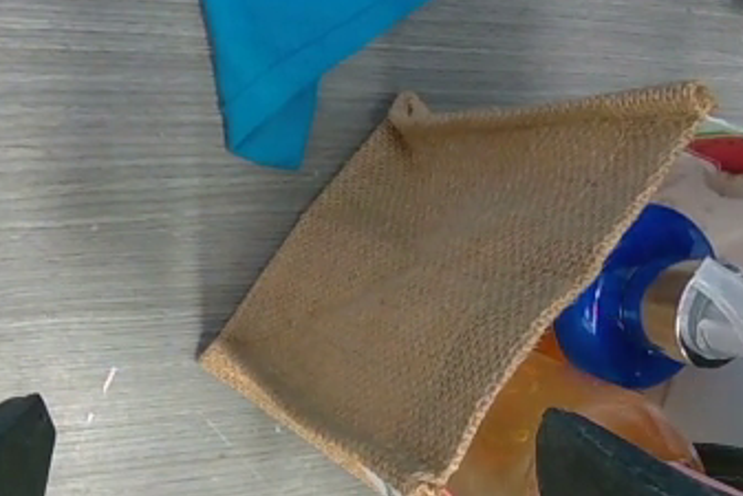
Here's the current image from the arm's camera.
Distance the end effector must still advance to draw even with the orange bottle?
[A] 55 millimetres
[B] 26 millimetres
B
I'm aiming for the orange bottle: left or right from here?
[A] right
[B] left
A
